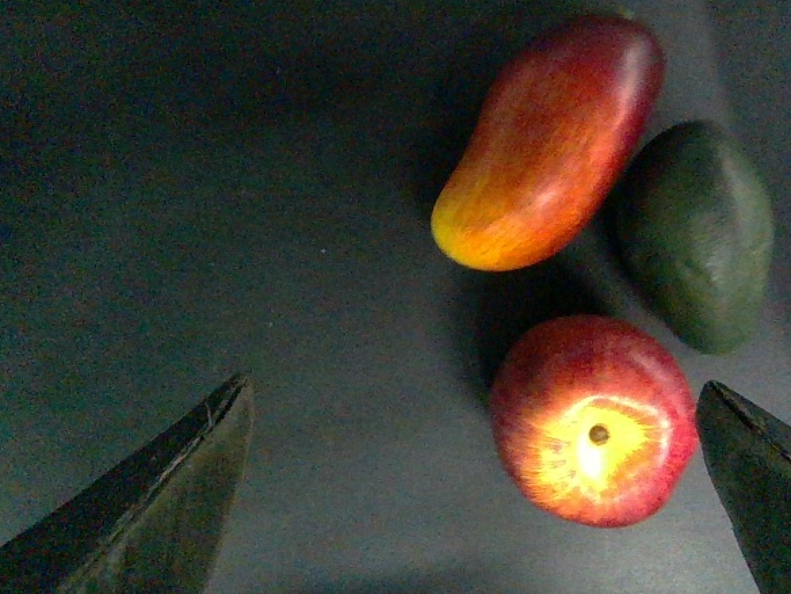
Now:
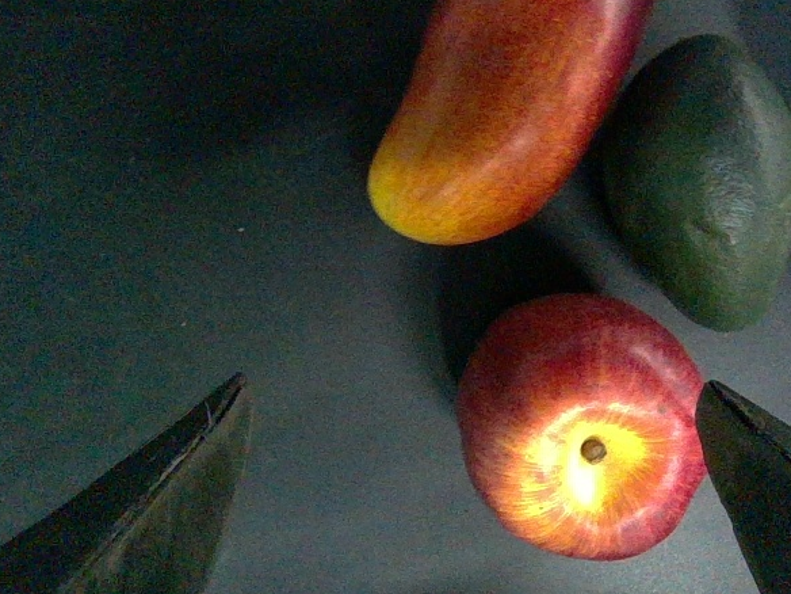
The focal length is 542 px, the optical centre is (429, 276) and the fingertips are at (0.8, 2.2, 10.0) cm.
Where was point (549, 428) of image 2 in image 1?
[564, 411]
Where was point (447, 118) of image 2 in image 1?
[496, 173]
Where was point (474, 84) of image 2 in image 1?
[518, 149]
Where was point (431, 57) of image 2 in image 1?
[486, 127]
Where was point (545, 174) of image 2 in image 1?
[569, 219]
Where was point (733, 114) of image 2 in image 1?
[715, 181]
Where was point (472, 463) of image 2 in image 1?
[502, 439]
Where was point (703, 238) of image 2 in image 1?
[692, 274]
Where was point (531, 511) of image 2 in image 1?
[548, 478]
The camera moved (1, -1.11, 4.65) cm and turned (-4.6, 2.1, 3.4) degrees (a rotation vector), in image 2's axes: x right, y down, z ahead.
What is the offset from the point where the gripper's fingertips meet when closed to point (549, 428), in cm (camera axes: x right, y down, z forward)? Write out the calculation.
Same point in image 1: (564, 411)
Lens distortion: small
Corrected for the turn = (564, 411) rotated by (4.6, -2.1, -3.4) degrees = (547, 357)
Disparity in y = 357 - 428 = -71 px
Pixels from centre = 357 - 276 = 81 px
Depth = (focal length × move down - pixels from centre × move ahead) / disparity = (542 × (-1.11) - 81 × 4.65) / (-71) = (-601.62 - 376.65) / (-71) = -978.27 / (-71) = 13.8 cm
Right of the camera = (x - centre x) × depth / focal length = (549 - 429) × 13.8 / 542 = 3.1 cm
Down from the camera = (y - centre y) × depth / focal length = (428 - 276) × 13.8 / 542 = 3.9 cm
Offset = (right, down, depth) - fingertips = (3.1, 3.9, 13.8) - (0.8, 2.2, 10.0) = (2.3, 1.7, 3.8) cm
Between the fingers? no
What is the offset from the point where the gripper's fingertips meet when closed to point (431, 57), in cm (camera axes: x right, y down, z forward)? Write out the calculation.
Same point in image 1: (486, 127)
Lens distortion: small
Corrected for the turn = (486, 127) rotated by (4.6, -2.1, -3.4) degrees = (457, 77)
Disparity in x = 457 - 431 = 26 px
Pixels from centre = 457 - 429 = 28 px
Depth = (focal length × move right - pixels from centre × move ahead) / disparity = (542 × 1 - 28 × 4.65) / 26 = (542 - 130.2) / 26 = 411.8 / 26 = 15.8 cm
Right of the camera = (x - centre x) × depth / focal length = (431 - 429) × 15.8 / 542 = 0.1 cm
Down from the camera = (y - centre y) × depth / focal length = (57 - 276) × 15.8 / 542 = -6.4 cm
Offset = (right, down, depth) - fingertips = (0.1, -6.4, 15.8) - (0.8, 2.2, 10.0) = (-0.7, -8.6, 5.8) cm
Between the fingers? no
